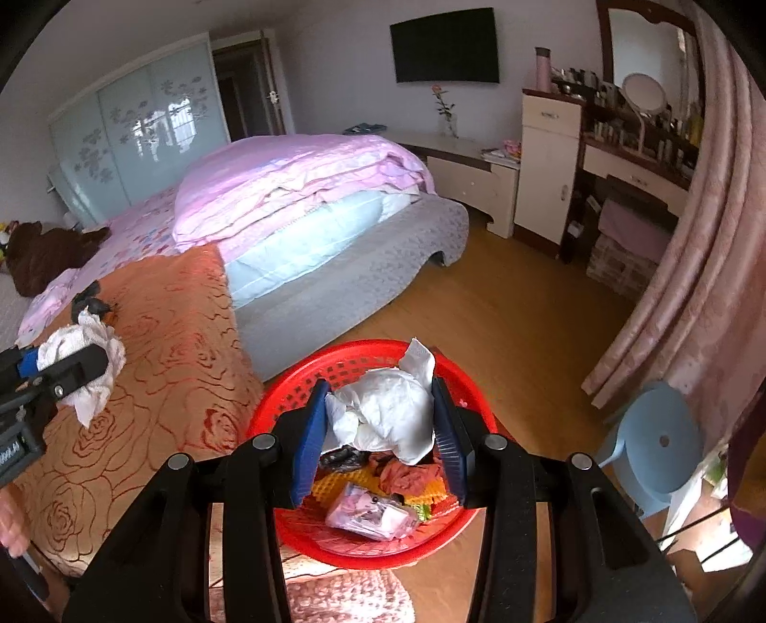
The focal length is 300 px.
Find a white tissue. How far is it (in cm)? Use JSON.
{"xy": [381, 411], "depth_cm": 10.2}
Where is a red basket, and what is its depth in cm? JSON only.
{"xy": [301, 528], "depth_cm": 18.7}
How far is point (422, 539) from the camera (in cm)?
16.7
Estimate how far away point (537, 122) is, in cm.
93.4
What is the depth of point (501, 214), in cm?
139.4
